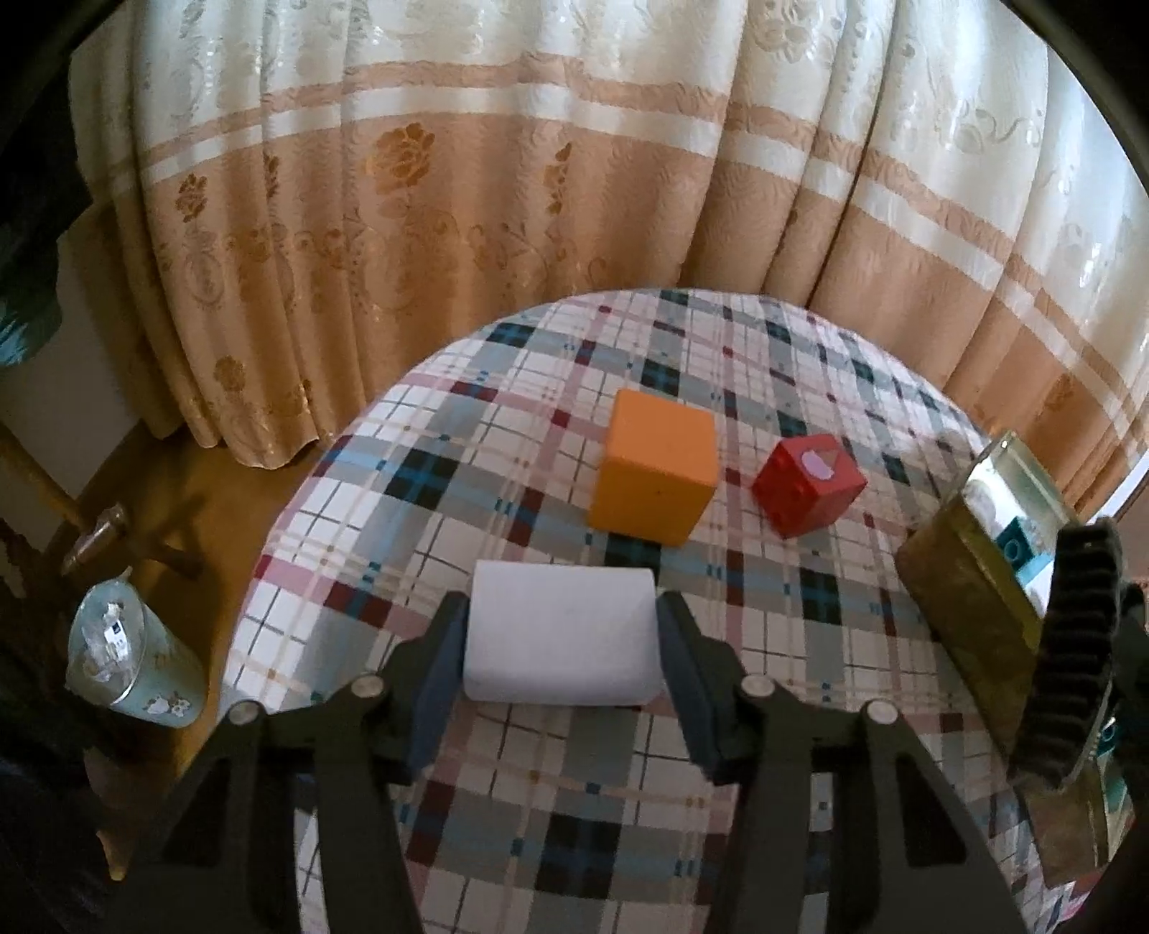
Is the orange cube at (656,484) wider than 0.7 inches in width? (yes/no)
yes
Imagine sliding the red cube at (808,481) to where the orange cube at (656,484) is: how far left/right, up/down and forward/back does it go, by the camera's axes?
left by 2.6 inches; down by 0.1 inches; back by 0.5 inches
